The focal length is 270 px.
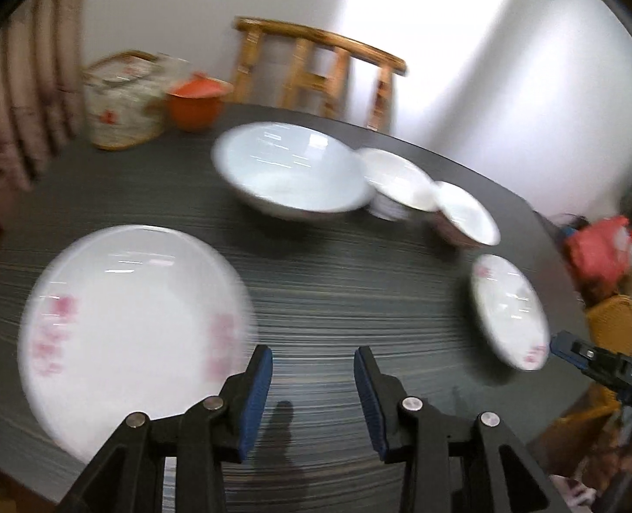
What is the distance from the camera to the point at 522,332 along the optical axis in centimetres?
28.2

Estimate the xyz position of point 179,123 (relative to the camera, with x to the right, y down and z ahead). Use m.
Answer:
(-0.184, -0.187, 0.299)

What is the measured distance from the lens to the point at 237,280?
0.705ft

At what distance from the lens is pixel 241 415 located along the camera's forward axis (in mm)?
66

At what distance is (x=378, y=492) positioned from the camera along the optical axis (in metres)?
0.137

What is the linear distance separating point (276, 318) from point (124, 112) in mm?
317

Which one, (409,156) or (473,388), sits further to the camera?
(409,156)

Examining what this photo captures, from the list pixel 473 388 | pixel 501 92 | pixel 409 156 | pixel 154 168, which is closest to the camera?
pixel 473 388

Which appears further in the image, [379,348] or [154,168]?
[154,168]

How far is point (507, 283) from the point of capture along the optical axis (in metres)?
0.320

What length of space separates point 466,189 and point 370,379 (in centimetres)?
53.1

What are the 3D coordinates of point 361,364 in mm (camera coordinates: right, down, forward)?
(18, 42, 97)

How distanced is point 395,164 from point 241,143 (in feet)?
0.655

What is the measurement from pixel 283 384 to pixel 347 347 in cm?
6.1

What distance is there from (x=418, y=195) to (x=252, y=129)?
223 millimetres

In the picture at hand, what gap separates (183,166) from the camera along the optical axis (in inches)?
11.23

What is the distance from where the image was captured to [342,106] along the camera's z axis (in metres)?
0.627

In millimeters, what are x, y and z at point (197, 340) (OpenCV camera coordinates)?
(-84, 58, 169)

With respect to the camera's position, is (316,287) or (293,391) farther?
(316,287)

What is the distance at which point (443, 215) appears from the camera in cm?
29.8

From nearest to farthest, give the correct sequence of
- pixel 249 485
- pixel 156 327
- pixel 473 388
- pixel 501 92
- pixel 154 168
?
pixel 249 485 < pixel 156 327 < pixel 473 388 < pixel 154 168 < pixel 501 92

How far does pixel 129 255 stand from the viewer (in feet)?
0.539

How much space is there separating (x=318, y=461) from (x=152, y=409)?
0.391ft
